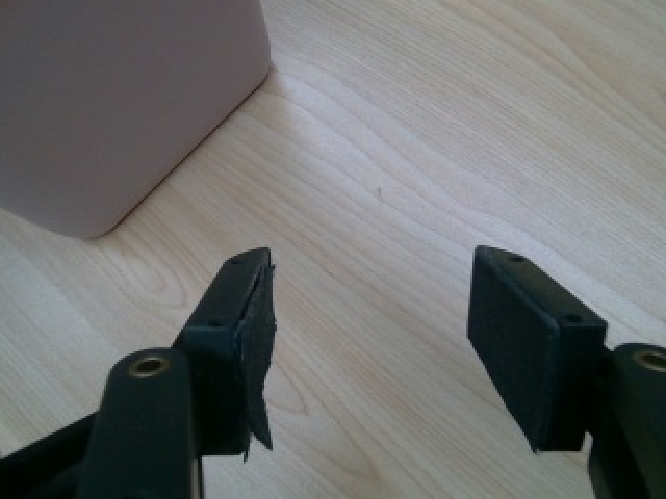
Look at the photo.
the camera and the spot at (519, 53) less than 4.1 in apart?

No

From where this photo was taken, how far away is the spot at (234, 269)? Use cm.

9.5

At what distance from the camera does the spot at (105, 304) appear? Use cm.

21.9

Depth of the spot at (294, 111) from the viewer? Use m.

0.242

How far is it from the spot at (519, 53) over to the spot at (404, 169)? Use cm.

9.3

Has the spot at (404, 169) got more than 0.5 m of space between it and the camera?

No

